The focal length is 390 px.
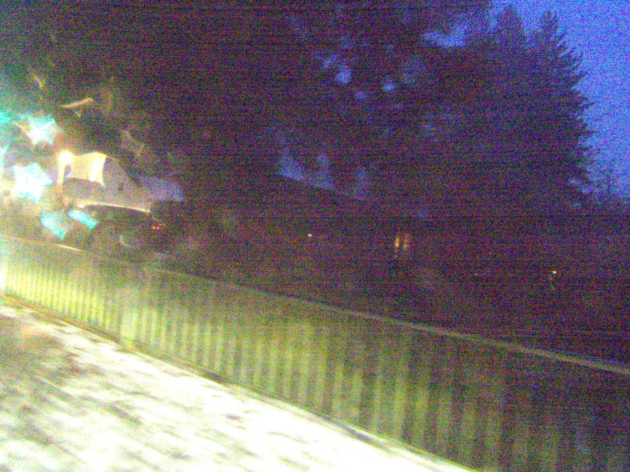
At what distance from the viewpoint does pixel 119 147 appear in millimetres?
12042

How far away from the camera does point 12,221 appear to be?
7.06 meters

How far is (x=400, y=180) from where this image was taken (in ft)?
19.6

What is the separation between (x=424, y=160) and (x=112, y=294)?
6.59m

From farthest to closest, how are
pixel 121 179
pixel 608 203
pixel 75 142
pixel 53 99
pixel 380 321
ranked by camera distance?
pixel 121 179
pixel 608 203
pixel 380 321
pixel 75 142
pixel 53 99

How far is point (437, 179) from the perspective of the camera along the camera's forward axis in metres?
5.52

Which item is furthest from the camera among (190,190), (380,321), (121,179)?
(121,179)

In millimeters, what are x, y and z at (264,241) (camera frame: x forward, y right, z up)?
(6563, -859, -87)

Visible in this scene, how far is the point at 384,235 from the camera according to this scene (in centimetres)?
1018

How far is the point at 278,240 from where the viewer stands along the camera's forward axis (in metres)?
7.42

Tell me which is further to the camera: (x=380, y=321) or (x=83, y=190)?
(x=83, y=190)

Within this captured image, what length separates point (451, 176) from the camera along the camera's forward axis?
6.54m

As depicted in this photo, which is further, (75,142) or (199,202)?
(199,202)

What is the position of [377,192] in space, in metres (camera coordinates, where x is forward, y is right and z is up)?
(6.54, 1.04, 0.69)

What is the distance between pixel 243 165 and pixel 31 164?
162 inches

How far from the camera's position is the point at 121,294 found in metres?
7.95

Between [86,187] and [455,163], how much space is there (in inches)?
1779

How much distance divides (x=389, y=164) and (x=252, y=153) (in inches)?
158

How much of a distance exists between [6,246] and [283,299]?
169 inches

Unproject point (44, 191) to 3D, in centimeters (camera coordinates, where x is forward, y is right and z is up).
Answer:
(608, -438, 70)

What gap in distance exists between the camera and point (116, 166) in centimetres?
4375

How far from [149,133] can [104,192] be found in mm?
36412
